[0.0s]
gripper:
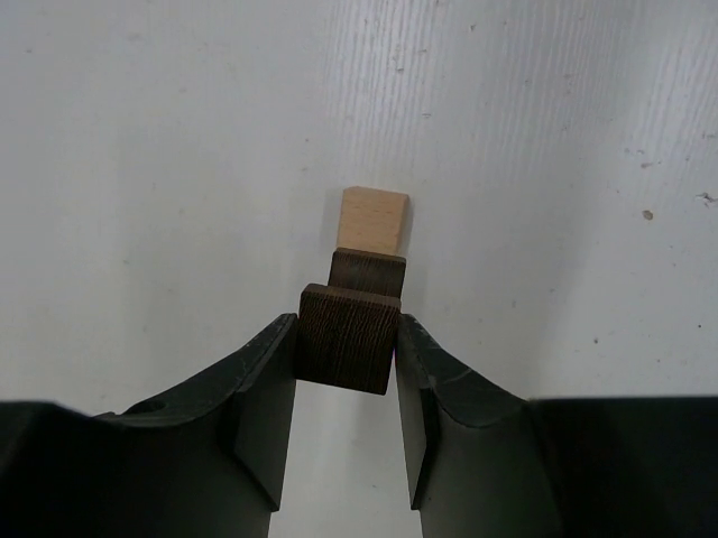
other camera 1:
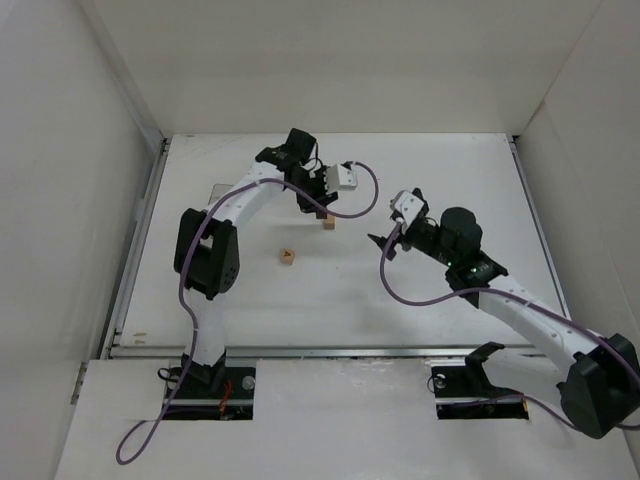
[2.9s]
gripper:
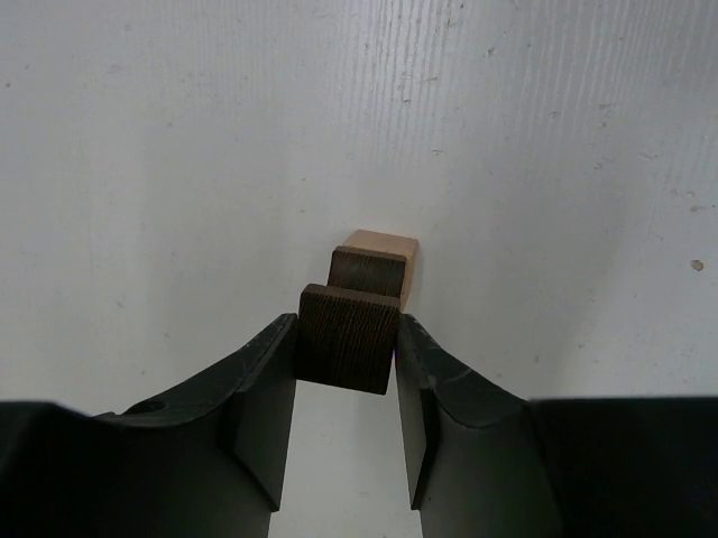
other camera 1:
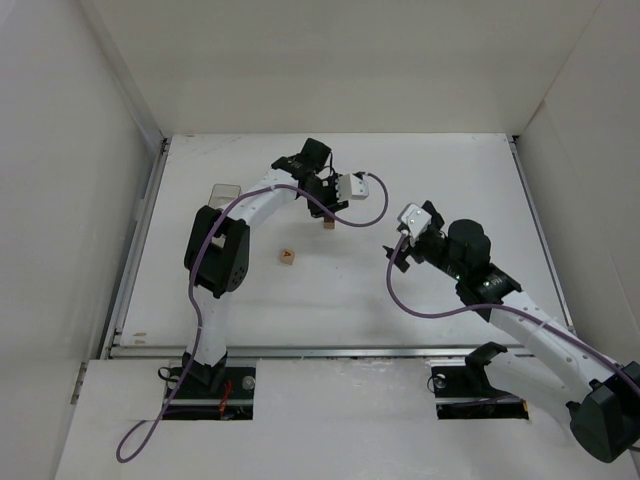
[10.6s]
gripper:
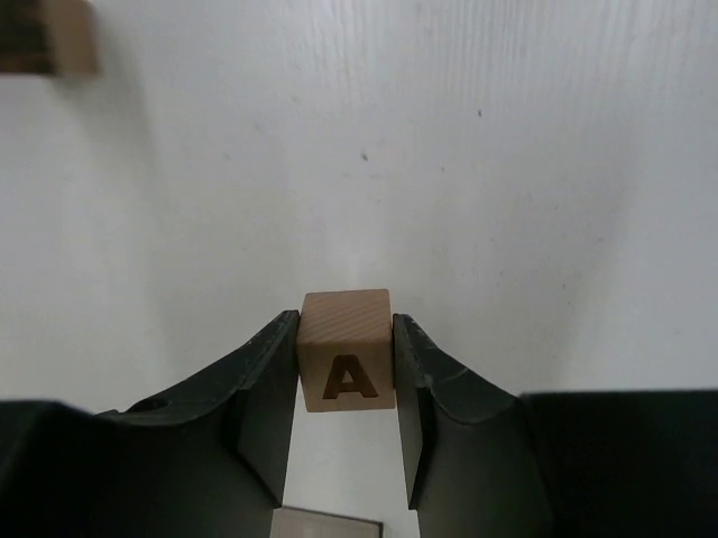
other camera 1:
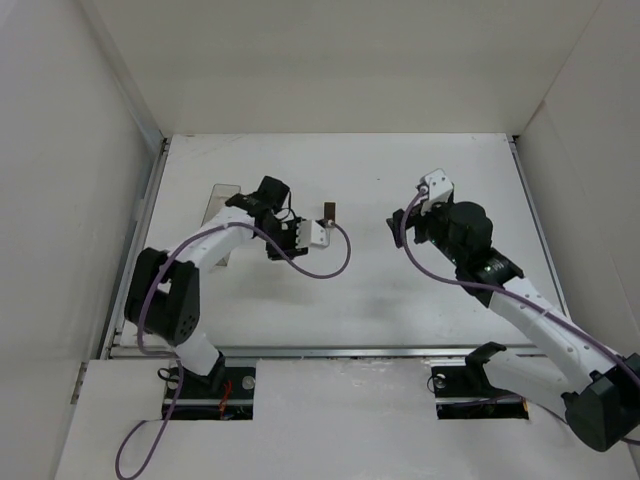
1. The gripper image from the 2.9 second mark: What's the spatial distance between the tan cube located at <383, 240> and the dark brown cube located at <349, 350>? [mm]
79
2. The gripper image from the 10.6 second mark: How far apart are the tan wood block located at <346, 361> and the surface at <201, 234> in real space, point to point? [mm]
131
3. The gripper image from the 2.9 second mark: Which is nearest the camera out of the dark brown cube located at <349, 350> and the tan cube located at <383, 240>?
dark brown cube
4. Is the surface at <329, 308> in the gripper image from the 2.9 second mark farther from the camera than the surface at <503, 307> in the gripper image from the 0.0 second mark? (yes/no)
no
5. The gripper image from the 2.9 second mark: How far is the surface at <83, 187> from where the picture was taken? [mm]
237
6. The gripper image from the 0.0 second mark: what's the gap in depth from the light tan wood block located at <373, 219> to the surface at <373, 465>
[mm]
68
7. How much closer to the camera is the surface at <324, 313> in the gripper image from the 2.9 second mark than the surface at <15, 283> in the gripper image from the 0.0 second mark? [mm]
154
